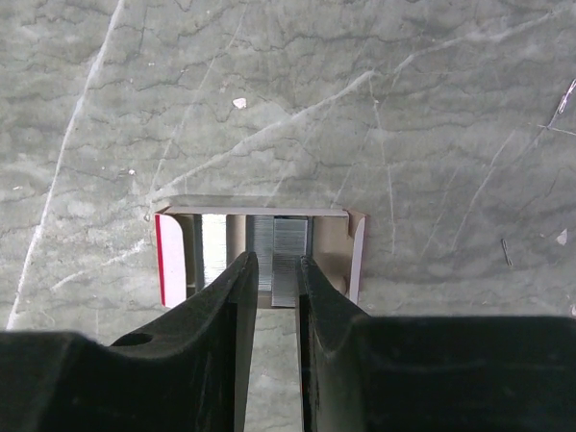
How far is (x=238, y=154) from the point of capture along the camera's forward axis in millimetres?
152

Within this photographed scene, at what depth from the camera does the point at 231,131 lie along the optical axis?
0.491 feet

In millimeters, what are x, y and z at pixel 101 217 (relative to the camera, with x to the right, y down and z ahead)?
(-72, 1, 161)

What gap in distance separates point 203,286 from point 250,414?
70 millimetres

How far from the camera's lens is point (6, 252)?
167mm

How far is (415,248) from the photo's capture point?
0.164m

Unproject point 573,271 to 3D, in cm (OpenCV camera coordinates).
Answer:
(11.6, 2.3, 16.6)

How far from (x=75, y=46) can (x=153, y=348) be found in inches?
4.70

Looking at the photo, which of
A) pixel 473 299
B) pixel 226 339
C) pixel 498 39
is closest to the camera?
pixel 226 339

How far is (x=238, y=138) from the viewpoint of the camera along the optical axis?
0.150 m

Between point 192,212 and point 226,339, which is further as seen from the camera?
point 192,212

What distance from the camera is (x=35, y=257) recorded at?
6.59 inches

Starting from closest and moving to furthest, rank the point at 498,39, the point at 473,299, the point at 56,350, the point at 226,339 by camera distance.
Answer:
the point at 56,350 < the point at 226,339 < the point at 498,39 < the point at 473,299

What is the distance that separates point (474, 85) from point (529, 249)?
0.069m

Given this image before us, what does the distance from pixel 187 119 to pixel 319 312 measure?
0.299ft

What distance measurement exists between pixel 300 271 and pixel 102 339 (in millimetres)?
109

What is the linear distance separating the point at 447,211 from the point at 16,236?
0.168 metres

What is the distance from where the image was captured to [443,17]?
13.6 cm

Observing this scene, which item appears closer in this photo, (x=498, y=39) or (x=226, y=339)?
(x=226, y=339)

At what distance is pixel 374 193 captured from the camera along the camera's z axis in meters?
0.157

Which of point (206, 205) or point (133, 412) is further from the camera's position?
point (206, 205)

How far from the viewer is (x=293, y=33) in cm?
13.8

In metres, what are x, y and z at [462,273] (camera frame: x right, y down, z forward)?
(0.070, 0.023, 0.167)
